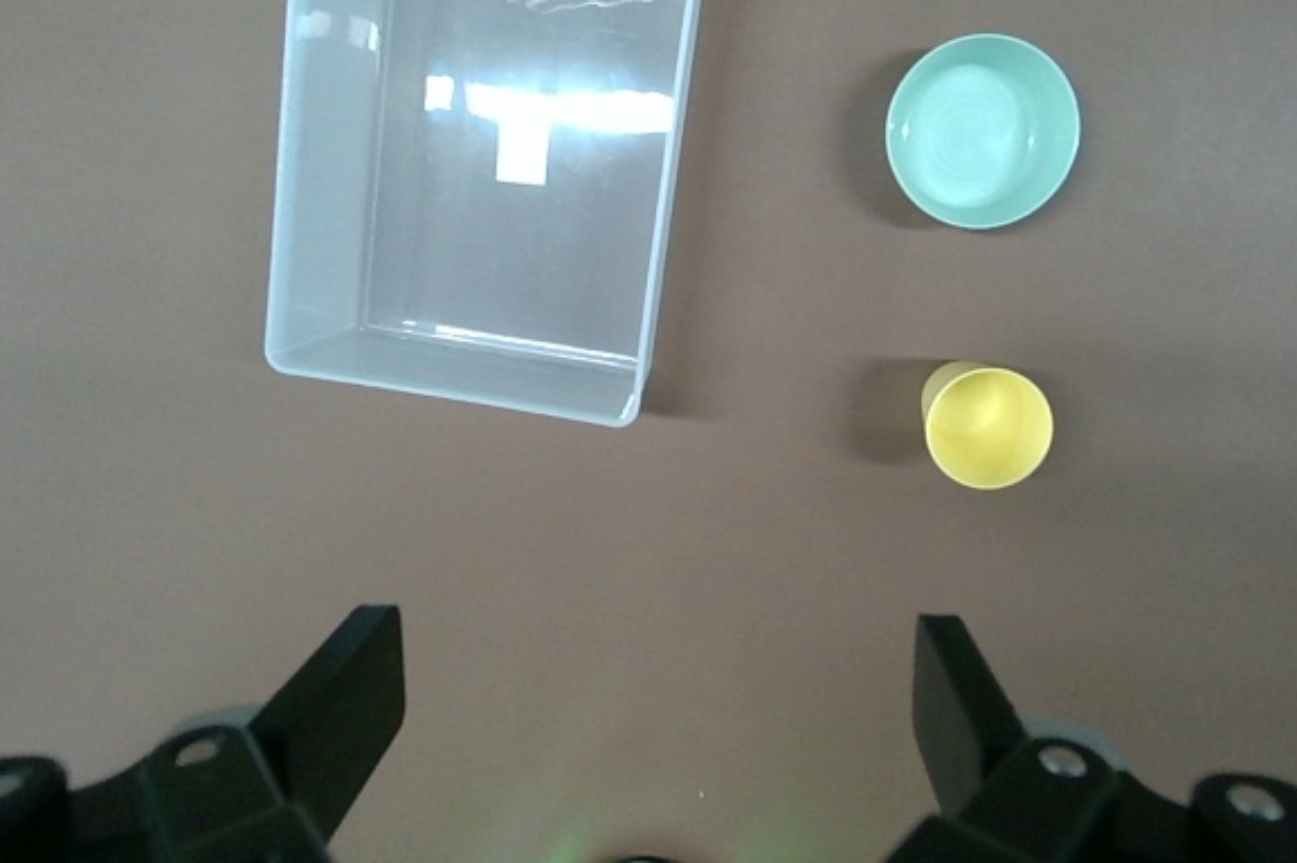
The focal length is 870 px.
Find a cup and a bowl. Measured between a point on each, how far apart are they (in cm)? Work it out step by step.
Cup: at (985, 414), depth ≈ 60.1 cm
Bowl: at (985, 126), depth ≈ 58.3 cm
Gap in the image plane ≈ 19.5 cm
Depth gap = 60.1 - 58.3 = 1.8 cm
Total distance = sqrt(gap in the image plane^2 + depth gap^2) = sqrt(19.5^2 + 1.8^2) = 19.6 cm
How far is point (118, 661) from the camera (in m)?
0.695
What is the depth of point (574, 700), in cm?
67.0
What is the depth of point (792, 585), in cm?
64.4
